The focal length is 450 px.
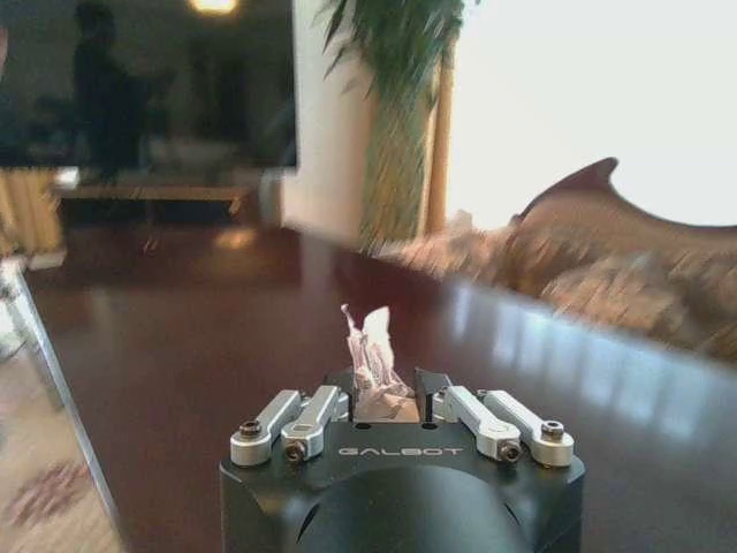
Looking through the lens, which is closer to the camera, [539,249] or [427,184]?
[539,249]

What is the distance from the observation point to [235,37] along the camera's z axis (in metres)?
2.135

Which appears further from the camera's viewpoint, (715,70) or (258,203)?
(258,203)

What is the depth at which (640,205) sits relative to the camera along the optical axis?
59.85 inches

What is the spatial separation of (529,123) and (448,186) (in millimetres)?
596

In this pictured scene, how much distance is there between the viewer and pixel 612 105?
2028mm

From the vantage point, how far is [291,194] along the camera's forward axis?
275.5 cm

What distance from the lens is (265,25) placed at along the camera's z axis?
7.063ft

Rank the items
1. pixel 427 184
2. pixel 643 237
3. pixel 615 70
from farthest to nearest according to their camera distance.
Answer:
pixel 427 184, pixel 615 70, pixel 643 237

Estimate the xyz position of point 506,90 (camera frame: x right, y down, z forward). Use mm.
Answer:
(763, -1014, 2408)

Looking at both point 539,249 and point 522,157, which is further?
point 522,157

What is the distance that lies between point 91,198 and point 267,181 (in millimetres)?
949

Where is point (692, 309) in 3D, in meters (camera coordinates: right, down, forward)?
(0.895, 0.082, 1.216)

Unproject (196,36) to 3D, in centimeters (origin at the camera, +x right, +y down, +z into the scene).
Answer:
(-78.3, -113.5, 208.7)

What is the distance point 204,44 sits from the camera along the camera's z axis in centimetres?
210.7

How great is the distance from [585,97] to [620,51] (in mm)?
220

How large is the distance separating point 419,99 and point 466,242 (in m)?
0.878

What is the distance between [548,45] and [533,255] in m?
1.297

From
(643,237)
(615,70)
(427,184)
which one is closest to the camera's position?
(643,237)

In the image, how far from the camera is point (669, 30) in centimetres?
181.8

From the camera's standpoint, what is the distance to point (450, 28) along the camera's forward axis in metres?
1.956

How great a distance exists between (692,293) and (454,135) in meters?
1.780

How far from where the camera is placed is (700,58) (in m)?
1.766
